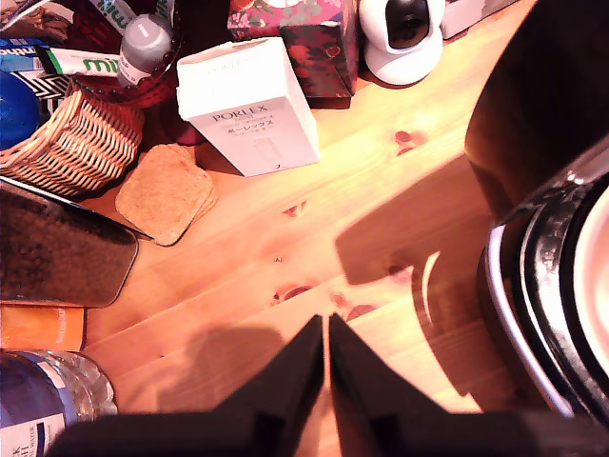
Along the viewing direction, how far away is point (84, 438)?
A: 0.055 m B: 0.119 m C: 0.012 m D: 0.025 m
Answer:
A
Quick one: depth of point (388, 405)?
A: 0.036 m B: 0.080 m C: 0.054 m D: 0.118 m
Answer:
B
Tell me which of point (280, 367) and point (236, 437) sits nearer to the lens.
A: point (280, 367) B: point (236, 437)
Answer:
B
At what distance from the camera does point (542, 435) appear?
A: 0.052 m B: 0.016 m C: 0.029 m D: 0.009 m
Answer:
A
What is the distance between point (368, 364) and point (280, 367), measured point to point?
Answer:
0.020 m
